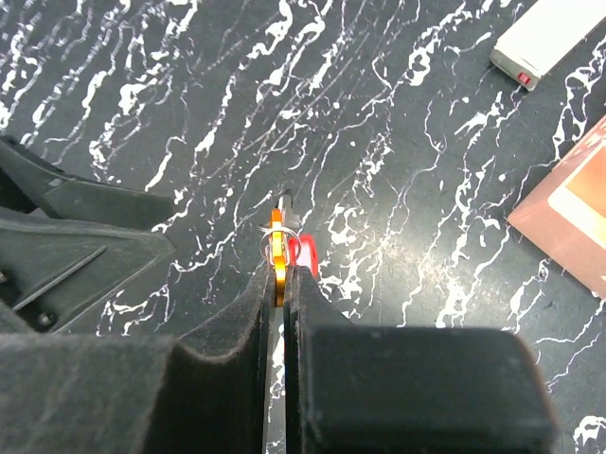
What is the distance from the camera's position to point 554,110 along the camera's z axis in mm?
373

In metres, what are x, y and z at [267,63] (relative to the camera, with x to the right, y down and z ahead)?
(-0.042, -0.195, 0.434)

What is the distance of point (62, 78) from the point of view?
1.580ft

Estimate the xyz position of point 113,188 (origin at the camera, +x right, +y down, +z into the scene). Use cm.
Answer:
(-13.7, -3.0, 26.7)

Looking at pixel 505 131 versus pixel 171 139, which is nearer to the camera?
pixel 505 131

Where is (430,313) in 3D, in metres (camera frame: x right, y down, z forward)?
(0.126, 0.082, 0.368)

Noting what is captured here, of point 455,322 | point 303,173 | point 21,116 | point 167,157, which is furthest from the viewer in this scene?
point 21,116

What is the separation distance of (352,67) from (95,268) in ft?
1.117

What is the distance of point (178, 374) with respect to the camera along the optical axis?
36 mm

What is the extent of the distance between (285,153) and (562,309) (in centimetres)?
31.7

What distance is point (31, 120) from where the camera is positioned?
1.580ft

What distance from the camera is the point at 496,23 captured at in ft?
1.293

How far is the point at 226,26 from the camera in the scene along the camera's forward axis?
17.70 inches

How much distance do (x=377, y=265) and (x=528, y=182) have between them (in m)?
0.172

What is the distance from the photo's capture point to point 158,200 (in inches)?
10.97

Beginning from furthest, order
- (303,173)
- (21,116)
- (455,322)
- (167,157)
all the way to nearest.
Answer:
(21,116) > (167,157) > (303,173) > (455,322)

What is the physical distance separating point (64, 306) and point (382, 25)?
411 millimetres

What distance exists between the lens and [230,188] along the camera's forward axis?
1.382 ft

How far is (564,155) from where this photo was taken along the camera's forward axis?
14.39 inches

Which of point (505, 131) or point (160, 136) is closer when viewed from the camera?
point (505, 131)

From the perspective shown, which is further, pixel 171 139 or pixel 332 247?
pixel 171 139

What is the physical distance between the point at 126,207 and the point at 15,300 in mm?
106

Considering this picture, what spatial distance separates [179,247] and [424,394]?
41.9 centimetres
